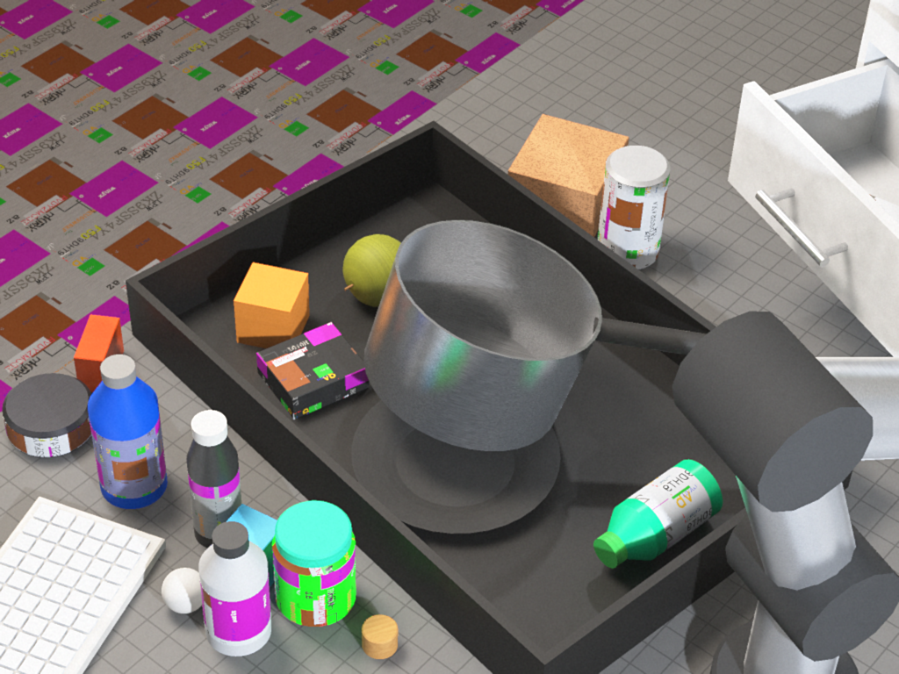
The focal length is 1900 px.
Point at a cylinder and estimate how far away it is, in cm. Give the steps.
Position in the image: (379, 636)
Edges: (379, 614), (379, 658)
Size in the image = 658 - 614 = 44 px
Actual size: about 3.7 cm
Distance from the camera = focal length * actual size / size in the image = 1900 * 3.7 / 44 = 159.8 cm
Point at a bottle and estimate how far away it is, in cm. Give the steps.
Position in the image: (234, 591)
Edges: (201, 591), (267, 586)
Size in the image = sqrt((267 - 201)^2 + (591 - 586)^2) = 66 px
Actual size: about 5.5 cm
Distance from the camera = focal length * actual size / size in the image = 1900 * 5.5 / 66 = 158.3 cm
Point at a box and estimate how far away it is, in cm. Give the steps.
Position in the image: (567, 168)
Edges: (518, 154), (603, 184)
Size in the image = sqrt((603 - 518)^2 + (184 - 154)^2) = 90 px
Actual size: about 9.9 cm
Distance from the camera = focal length * actual size / size in the image = 1900 * 9.9 / 90 = 209.0 cm
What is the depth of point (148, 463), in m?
1.717
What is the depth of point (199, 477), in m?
1.652
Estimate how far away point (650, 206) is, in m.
1.937
